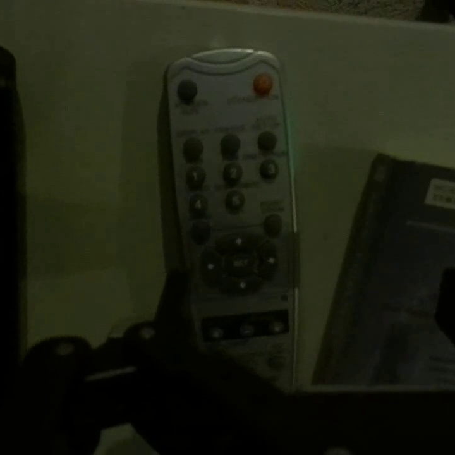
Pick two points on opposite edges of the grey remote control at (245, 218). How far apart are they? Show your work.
Real size ≈ 4.3 cm
Edges: (179, 225), (296, 213)
Size in pixels = √((296 - 179)² + (225 - 213)²) = 118 px
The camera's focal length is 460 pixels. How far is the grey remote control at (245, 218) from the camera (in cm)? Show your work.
Distance from the camera = focal length · real size / size in pixels = 460 · 4.3 / 118 = 16.8 cm
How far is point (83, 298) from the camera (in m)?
0.184
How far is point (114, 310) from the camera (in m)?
0.186
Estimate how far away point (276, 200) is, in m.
0.167
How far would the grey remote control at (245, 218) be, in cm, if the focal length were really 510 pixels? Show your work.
Distance from the camera = focal length · real size / size in pixels = 510 · 4.3 / 118 = 18.6 cm
